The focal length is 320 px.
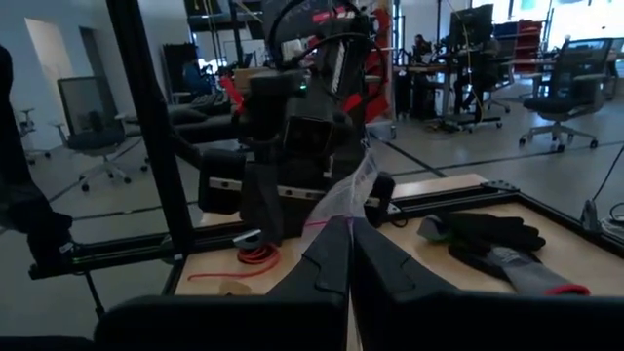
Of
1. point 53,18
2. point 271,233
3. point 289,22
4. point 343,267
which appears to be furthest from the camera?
point 53,18

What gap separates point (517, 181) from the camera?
265.3 cm

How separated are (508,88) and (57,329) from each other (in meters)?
5.78

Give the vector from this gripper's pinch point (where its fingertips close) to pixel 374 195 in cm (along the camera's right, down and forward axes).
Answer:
(5.1, 0.0, 21.9)

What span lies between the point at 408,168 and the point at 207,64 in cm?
332.8

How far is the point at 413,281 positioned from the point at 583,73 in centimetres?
426.6

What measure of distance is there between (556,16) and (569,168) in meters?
2.56

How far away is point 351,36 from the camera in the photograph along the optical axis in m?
0.47

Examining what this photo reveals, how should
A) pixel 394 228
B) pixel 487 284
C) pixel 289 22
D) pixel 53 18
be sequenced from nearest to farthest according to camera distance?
1. pixel 487 284
2. pixel 394 228
3. pixel 289 22
4. pixel 53 18

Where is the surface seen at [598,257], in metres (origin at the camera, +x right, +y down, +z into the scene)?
(0.463, 0.132, 0.513)

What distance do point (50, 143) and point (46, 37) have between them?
4.504 ft

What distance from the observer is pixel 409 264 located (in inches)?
2.72

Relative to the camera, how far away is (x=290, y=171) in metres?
0.31

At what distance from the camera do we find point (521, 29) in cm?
414.0

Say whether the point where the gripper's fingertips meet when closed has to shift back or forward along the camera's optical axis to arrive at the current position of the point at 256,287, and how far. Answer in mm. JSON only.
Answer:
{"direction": "forward", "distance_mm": 408}

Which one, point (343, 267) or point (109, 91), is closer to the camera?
point (343, 267)

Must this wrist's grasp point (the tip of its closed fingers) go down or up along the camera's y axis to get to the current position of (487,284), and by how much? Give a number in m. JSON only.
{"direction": "down", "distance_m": 0.144}

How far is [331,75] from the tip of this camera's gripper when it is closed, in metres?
0.39

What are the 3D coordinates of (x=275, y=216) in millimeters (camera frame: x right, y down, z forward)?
(-32, 32, 255)

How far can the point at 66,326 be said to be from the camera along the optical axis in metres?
1.47

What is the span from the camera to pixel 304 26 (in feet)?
3.45

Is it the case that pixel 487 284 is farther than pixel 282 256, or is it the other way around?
pixel 282 256

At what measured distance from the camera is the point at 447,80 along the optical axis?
442.2 cm

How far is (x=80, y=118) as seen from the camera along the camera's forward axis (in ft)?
10.94

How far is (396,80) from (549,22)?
2077 mm

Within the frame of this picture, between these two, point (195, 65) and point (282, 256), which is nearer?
point (282, 256)

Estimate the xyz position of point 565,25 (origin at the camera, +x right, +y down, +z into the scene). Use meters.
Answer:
(3.256, -1.971, 4.071)
